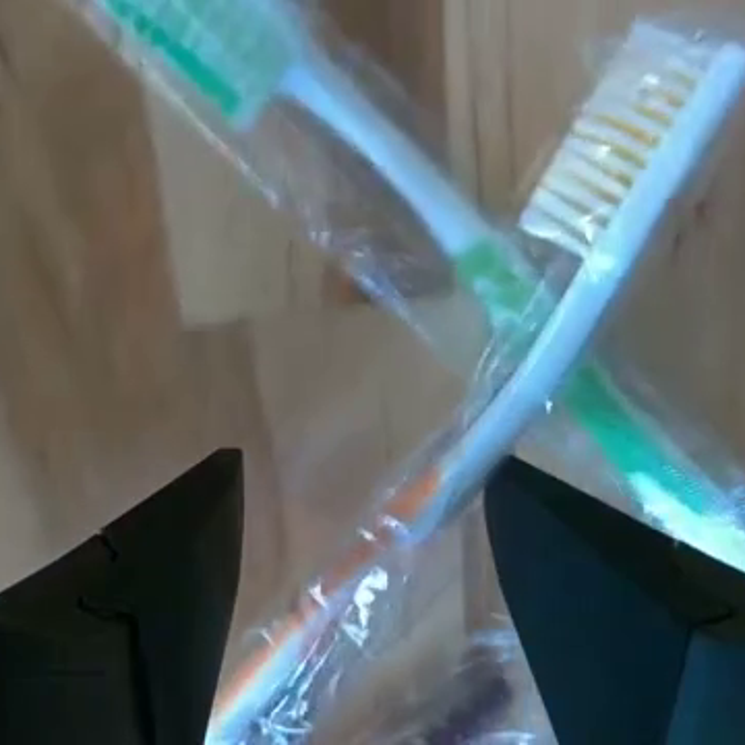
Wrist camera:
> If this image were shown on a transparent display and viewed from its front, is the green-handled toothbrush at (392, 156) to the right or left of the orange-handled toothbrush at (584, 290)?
Left.
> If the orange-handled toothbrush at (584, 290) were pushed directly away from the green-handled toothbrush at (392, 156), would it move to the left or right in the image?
Right.
